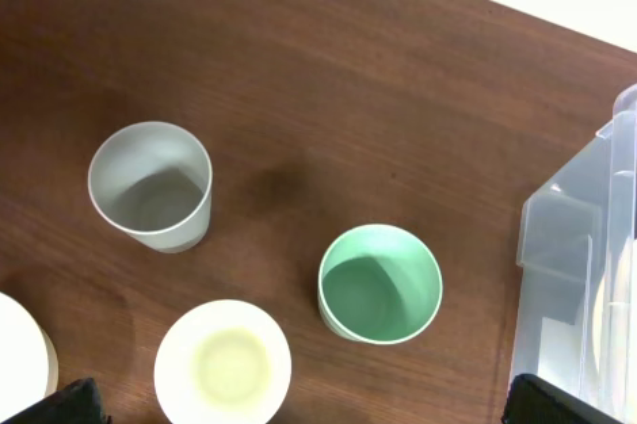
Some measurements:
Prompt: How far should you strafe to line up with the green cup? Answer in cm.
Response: 5.5 right

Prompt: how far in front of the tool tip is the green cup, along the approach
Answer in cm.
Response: 23.2

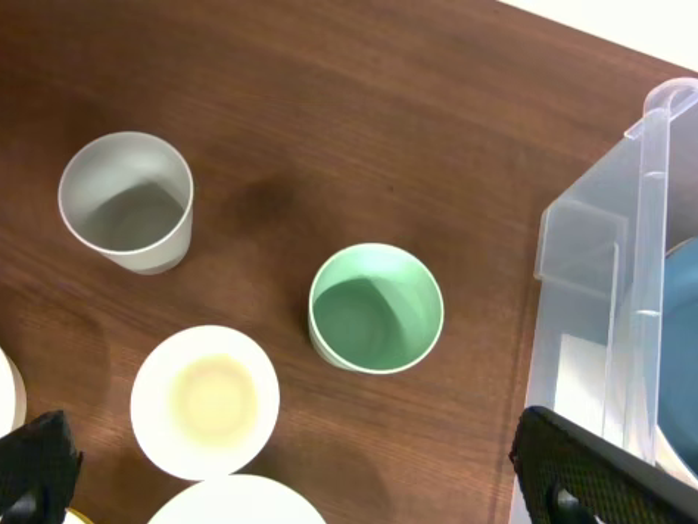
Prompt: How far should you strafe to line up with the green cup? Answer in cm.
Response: 5.5 right

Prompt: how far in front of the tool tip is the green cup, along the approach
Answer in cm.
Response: 23.1

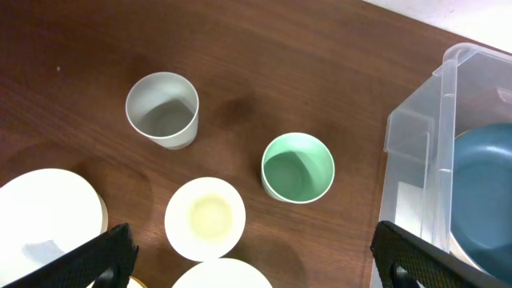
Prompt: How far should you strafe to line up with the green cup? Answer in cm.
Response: 5.5 right

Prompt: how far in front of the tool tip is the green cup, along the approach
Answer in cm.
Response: 23.2

